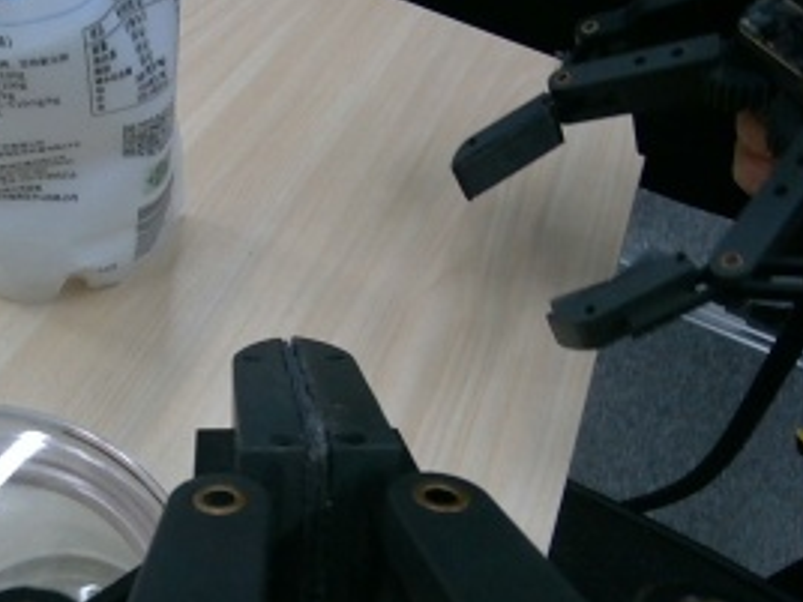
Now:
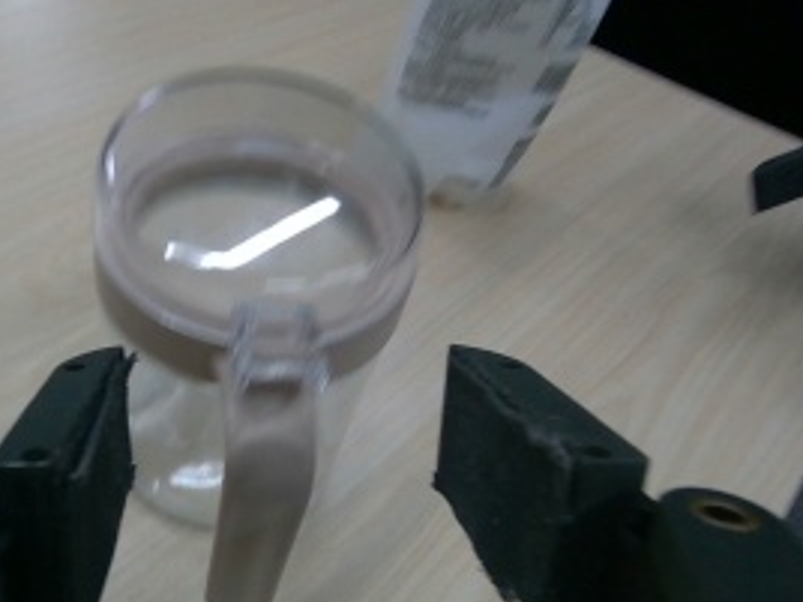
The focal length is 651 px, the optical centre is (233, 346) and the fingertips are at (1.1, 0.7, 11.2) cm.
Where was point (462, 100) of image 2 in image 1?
[33, 189]
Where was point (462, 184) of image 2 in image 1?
[95, 271]
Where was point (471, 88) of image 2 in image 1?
[35, 173]
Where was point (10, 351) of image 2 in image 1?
out of view
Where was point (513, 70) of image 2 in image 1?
[79, 144]
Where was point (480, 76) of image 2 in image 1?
[37, 159]
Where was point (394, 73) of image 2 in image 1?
out of view
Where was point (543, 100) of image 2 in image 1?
[147, 160]
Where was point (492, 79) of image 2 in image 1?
[57, 158]
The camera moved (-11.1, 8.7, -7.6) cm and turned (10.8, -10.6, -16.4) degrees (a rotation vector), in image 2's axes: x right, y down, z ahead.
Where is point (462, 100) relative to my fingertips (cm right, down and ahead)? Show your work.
Same point in image 1: (33, 189)
Lens distortion: small
Corrected for the turn = (33, 189) rotated by (-10.8, 10.6, 16.4) degrees = (194, 286)
Disparity in x = 194 - 462 = -268 px
Pixels from centre = 194 - 233 = -39 px
Depth = (focal length * move right - pixels from centre * move ahead) / disparity = (651 * (-11.1) - (-39) * (-7.6)) / (-268) = (-7226.1 - 296.4) / (-268) = -7522.5 / (-268) = 28.1 cm
Right of the camera = (x - centre x) * depth / focal length = (462 - 233) * 28.1 / 651 = 9.9 cm
Down from the camera = (y - centre y) * depth / focal length = (100 - 346) * 28.1 / 651 = -10.6 cm
Offset = (right, down, depth) - fingertips = (9.9, -10.6, 28.1) - (1.1, 0.7, 11.2) = (8.8, -11.3, 16.9) cm
Between the fingers? no
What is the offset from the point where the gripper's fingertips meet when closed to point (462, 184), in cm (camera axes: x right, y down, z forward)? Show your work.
Same point in image 1: (95, 271)
Lens distortion: small
Corrected for the turn = (95, 271) rotated by (-10.8, 10.6, 16.4) degrees = (225, 375)
Disparity in x = 225 - 462 = -237 px
Pixels from centre = 225 - 233 = -8 px
Depth = (focal length * move right - pixels from centre * move ahead) / disparity = (651 * (-11.1) - (-8) * (-7.6)) / (-237) = (-7226.1 - 60.8) / (-237) = -7286.9 / (-237) = 30.7 cm
Right of the camera = (x - centre x) * depth / focal length = (462 - 233) * 30.7 / 651 = 10.8 cm
Down from the camera = (y - centre y) * depth / focal length = (184 - 346) * 30.7 / 651 = -7.6 cm
Offset = (right, down, depth) - fingertips = (10.8, -7.6, 30.7) - (1.1, 0.7, 11.2) = (9.7, -8.3, 19.5) cm
Between the fingers? no
